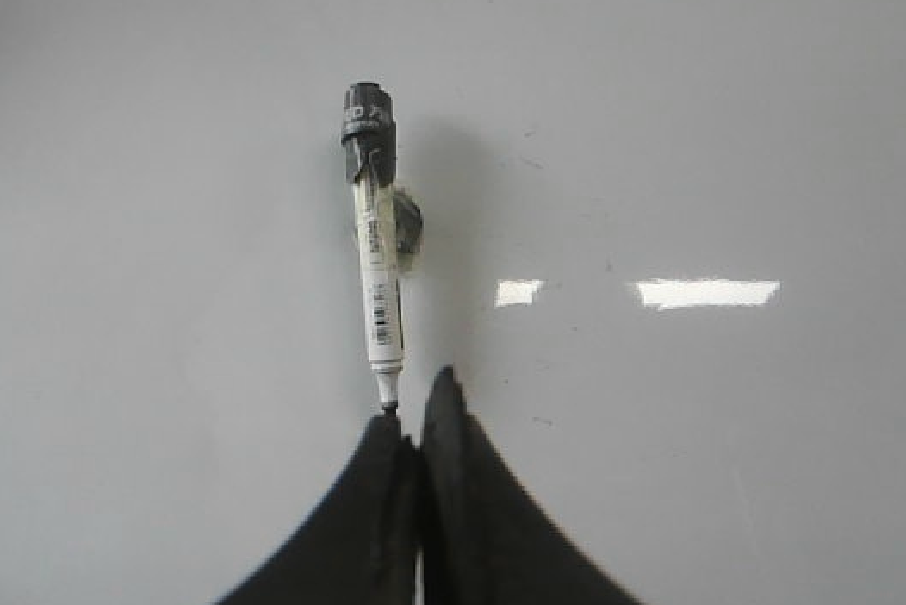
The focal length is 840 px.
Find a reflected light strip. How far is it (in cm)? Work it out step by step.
Location: (660, 293)
Opposite edges: (639, 295), (774, 295)
Span in pixels = 774 − 639 = 135 px
True span ≈ 5.5 cm
Distance from the camera = focal length × true span ÷ span in pixels = 840 × 5.5 ÷ 135 = 34.2 cm
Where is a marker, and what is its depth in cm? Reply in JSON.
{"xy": [374, 192], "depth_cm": 26.3}
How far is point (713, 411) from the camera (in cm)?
35.2
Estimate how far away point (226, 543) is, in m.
0.356
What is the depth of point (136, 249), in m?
0.372
